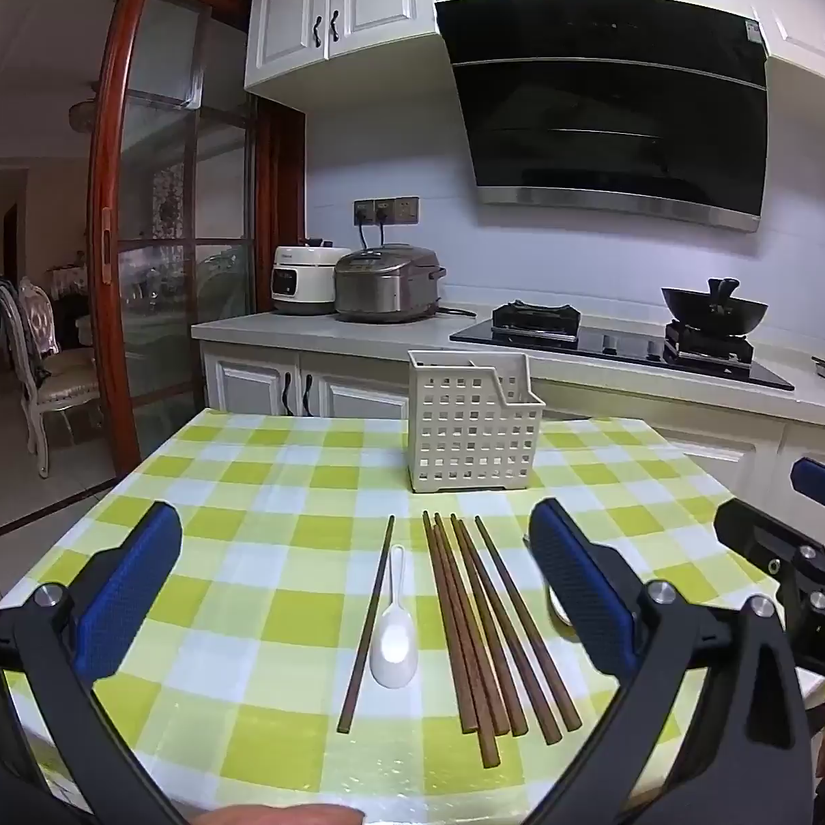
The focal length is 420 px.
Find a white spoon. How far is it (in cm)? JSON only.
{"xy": [393, 654], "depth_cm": 23.6}
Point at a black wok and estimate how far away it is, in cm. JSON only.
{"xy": [712, 312], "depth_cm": 66.6}
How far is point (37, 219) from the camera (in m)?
3.466
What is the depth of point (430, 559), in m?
0.354
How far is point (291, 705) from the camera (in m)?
0.207
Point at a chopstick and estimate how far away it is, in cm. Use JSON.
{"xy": [378, 583], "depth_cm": 32.6}
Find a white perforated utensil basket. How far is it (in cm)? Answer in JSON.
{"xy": [473, 410], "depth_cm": 43.6}
